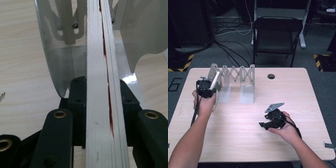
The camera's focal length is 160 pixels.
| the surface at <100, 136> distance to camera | 3 inches. |
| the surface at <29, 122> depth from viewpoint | 8 inches. |
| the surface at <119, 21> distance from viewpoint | 9 inches. |
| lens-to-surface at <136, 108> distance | 3 inches. |
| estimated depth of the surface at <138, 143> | 3 inches. |
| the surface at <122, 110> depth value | 3 inches. |
